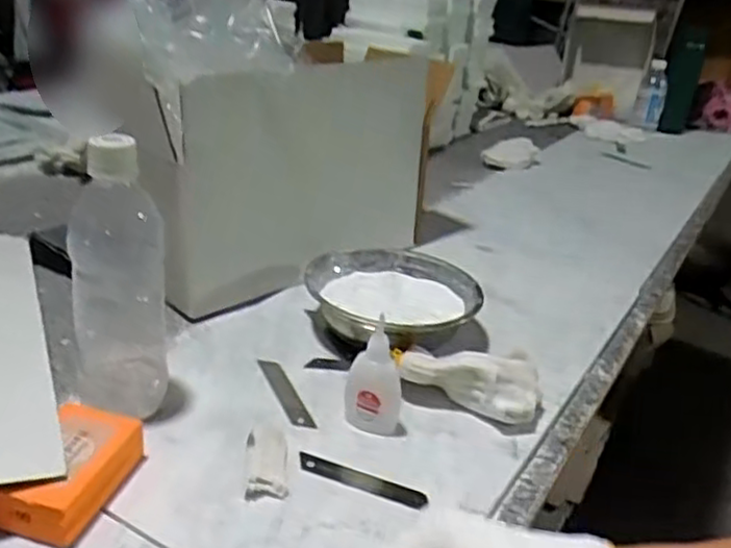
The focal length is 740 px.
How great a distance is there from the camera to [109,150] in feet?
1.60

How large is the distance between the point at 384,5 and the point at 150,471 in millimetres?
1152

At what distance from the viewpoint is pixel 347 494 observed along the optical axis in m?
0.51

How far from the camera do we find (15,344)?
589 mm

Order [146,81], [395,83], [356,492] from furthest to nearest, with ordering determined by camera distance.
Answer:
[395,83], [146,81], [356,492]

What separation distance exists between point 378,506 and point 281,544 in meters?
0.07

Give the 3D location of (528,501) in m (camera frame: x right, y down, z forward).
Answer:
(0.120, 0.168, 0.543)

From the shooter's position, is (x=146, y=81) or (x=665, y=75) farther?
(x=665, y=75)

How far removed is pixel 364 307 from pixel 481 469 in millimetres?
243

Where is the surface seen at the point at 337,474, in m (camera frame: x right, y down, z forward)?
(-0.020, 0.144, 0.527)

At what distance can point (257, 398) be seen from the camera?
1.957ft

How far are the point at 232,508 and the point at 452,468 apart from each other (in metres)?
0.16

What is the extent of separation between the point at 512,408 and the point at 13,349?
1.312ft

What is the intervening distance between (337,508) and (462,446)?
0.12 m

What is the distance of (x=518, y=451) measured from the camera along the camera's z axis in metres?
0.58

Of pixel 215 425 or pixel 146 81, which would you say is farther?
pixel 146 81

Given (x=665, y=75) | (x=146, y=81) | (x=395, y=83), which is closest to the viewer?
(x=146, y=81)

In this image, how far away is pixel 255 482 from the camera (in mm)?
498

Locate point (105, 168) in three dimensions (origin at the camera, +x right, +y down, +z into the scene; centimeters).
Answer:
(-17.3, -7.0, 48.8)

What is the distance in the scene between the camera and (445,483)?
0.52 meters

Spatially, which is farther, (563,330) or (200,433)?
(563,330)

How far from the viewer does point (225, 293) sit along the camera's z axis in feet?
2.45

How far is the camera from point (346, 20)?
1.50 metres
